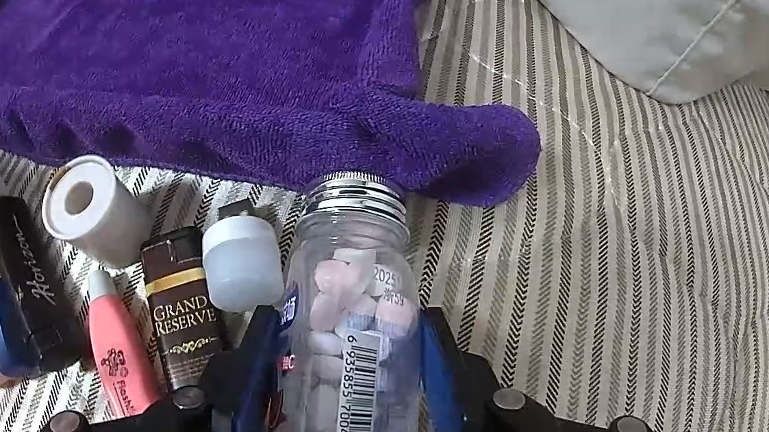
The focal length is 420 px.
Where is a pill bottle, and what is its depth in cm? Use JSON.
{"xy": [349, 362], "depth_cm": 8.9}
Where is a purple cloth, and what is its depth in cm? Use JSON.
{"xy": [228, 29], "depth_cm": 17.9}
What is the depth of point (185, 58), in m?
0.171
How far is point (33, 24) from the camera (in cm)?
19.6
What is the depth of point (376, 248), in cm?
10.5
